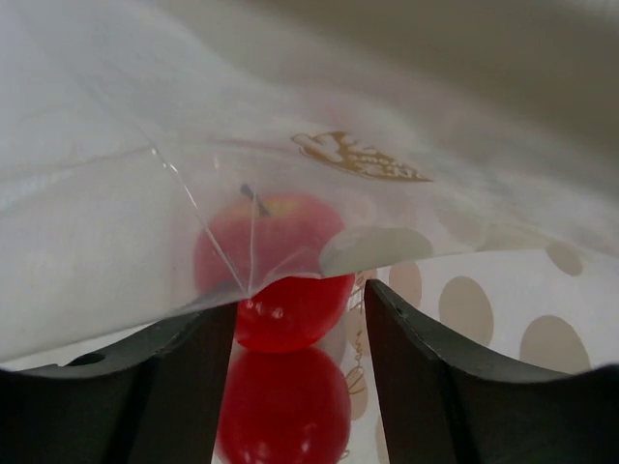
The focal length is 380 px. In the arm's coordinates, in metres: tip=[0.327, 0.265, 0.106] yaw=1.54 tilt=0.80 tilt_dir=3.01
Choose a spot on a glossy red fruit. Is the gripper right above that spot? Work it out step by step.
Glossy red fruit: at (293, 313)
Going straight down, the gripper lands at: (300, 286)
Error right in the image ≈ -0.003 m
Error up in the image ≈ -0.010 m
Image right, in the arm's axes = (cos(yaw), sin(yaw)) = (cos(1.54), sin(1.54)) = (0.031, 1.000)
Image up, in the arm's axes = (-sin(yaw), cos(yaw)) = (-1.000, 0.031)
Move = error right × image right + error up × image up = -0.003 × (0.031, 1.000) + (-0.010) × (-1.000, 0.031) = (0.010, -0.003) m
Target = tip + move = (0.327, 0.265) + (0.010, -0.003) = (0.337, 0.262) m
Distance to move = √(0.010² + (-0.003)²) = 0.010 m
Lined up (within 0.02 m)? 0.010 < 0.02, so yes
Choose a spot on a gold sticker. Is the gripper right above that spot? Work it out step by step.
Gold sticker: at (338, 150)
Going straight down, the gripper lands at: (300, 286)
Error right in the image ≈ 0.028 m
Error up in the image ≈ 0.063 m
Image right, in the arm's axes = (cos(yaw), sin(yaw)) = (cos(1.54), sin(1.54)) = (0.031, 1.000)
Image up, in the arm's axes = (-sin(yaw), cos(yaw)) = (-1.000, 0.031)
Move = error right × image right + error up × image up = 0.028 × (0.031, 1.000) + 0.063 × (-1.000, 0.031) = (-0.062, 0.030) m
Target = tip + move = (0.327, 0.265) + (-0.062, 0.030) = (0.265, 0.295) m
Distance to move = √((-0.062)² + 0.030²) = 0.069 m
Lined up (within 0.02 m)? 0.069 ≥ 0.02, so no
